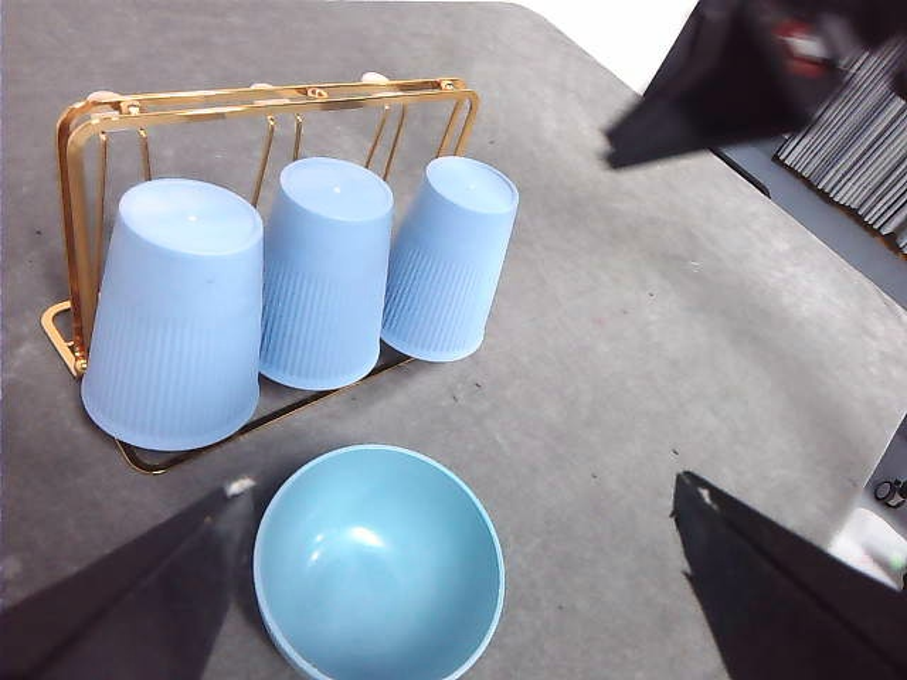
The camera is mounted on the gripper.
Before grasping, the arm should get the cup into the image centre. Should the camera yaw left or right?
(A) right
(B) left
(B)
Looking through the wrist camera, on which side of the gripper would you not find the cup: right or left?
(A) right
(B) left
(A)
